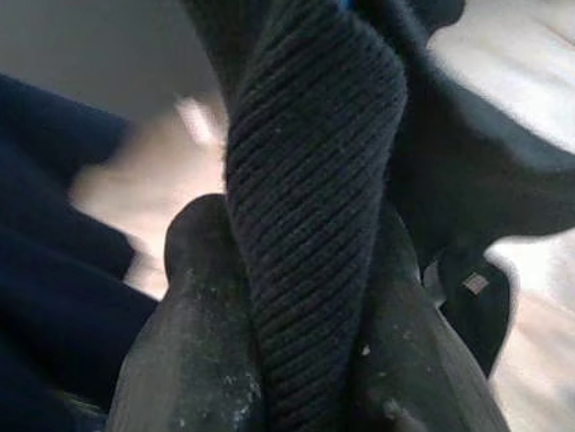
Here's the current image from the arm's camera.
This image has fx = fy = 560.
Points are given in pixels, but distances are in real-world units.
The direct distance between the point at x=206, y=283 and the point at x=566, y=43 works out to 106.0 centimetres.
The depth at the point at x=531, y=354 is 74.2 centimetres.
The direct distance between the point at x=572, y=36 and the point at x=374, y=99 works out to 106.1 centimetres.
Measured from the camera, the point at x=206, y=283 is 6.4 centimetres away.
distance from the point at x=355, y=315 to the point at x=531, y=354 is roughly 76.4 centimetres
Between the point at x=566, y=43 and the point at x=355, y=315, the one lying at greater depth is the point at x=566, y=43.
